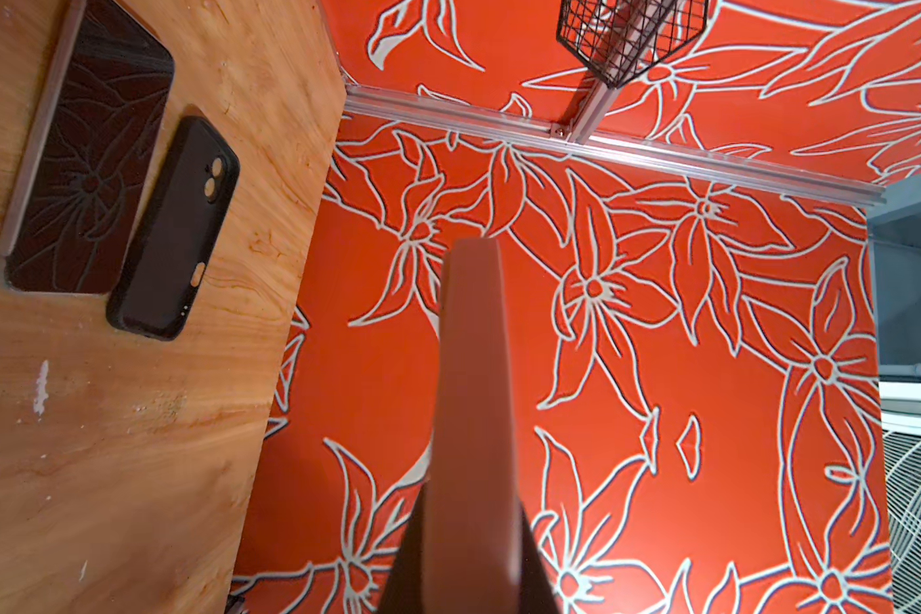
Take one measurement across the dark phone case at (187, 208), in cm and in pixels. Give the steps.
True span ~ 15.3 cm
Edges: (138, 333), (218, 134)
Span in pixels = sqrt((218 - 138)**2 + (333 - 134)**2) = 214 px
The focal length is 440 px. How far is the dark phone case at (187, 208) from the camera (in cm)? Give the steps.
Distance = focal length * true span / span in pixels = 440 * 15.3 / 214 = 31.5 cm
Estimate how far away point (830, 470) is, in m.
0.683
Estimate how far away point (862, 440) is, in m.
0.695
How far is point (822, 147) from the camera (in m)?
0.693
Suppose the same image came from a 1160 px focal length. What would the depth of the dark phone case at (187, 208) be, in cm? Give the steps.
Distance = focal length * true span / span in pixels = 1160 * 15.3 / 214 = 82.9 cm
